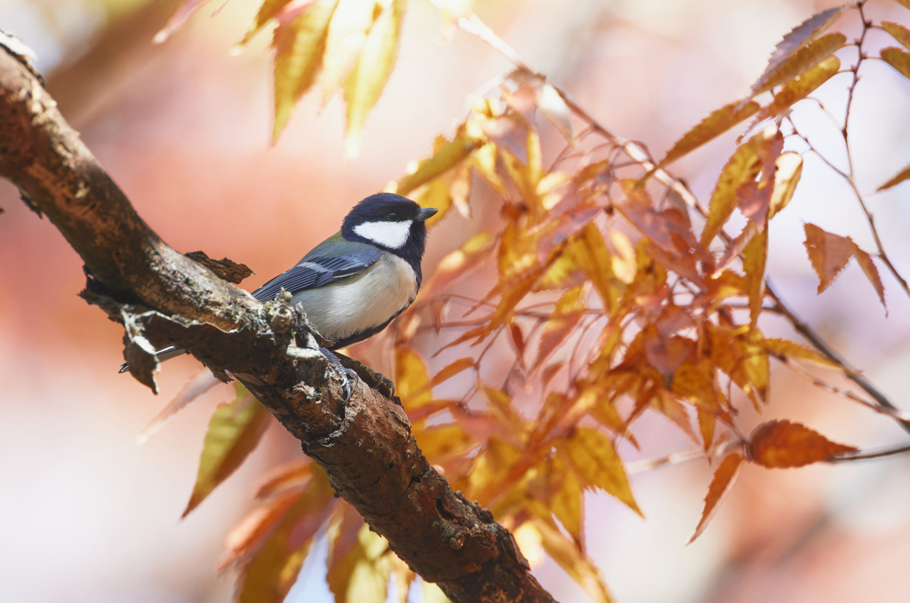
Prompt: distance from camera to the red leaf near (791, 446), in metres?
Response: 0.243 metres.

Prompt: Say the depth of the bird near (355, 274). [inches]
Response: 12.8 inches.

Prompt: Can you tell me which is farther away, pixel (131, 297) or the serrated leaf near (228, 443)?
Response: The serrated leaf near (228, 443).

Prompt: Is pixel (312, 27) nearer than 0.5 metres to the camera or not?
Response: Yes.

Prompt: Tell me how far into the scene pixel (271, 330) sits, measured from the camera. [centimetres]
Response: 19.0 centimetres.

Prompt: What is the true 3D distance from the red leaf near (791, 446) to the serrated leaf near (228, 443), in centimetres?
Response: 18.9 centimetres.

